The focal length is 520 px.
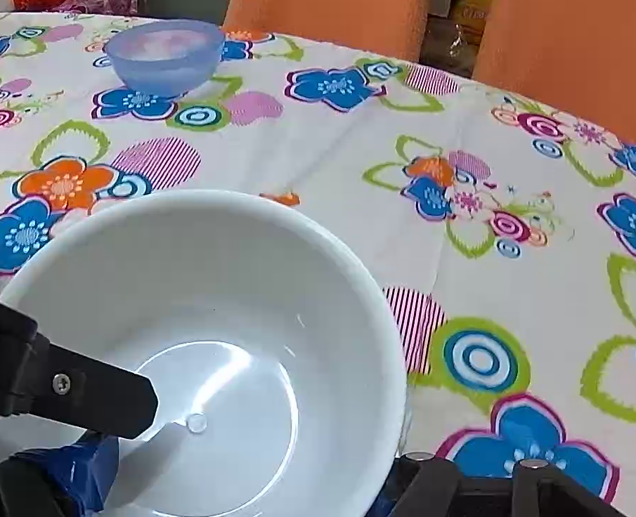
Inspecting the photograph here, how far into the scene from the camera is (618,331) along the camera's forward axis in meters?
0.280

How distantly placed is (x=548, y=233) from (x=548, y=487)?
11.22 inches

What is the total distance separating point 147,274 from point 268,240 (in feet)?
0.125

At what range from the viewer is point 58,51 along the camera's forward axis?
497 millimetres

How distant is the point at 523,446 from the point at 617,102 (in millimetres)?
795

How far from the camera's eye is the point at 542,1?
0.768 m

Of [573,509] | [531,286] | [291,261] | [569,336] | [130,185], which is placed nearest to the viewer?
[573,509]

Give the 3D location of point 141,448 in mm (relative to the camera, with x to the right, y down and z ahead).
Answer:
(-51, 56, 141)

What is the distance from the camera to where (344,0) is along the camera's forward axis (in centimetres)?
85.8

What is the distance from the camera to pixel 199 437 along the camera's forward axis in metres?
0.144

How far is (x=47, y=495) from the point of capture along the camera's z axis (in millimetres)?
70

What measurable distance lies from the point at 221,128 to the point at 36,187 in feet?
0.473

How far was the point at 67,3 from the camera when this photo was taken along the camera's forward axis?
1.330m

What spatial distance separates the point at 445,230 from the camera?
0.324 m

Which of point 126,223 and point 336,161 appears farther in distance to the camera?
point 336,161

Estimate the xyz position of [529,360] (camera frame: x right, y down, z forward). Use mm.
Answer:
(113, 51, 259)

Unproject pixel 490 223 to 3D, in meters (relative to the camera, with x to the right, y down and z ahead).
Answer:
(0.115, -0.025, 0.335)

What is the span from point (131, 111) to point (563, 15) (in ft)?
2.454

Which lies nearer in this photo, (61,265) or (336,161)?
(61,265)

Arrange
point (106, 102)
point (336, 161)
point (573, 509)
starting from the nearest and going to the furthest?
point (573, 509) → point (336, 161) → point (106, 102)

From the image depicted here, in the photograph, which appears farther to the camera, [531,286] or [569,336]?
[531,286]

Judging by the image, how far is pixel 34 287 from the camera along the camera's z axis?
0.423 feet

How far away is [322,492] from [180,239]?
0.080m
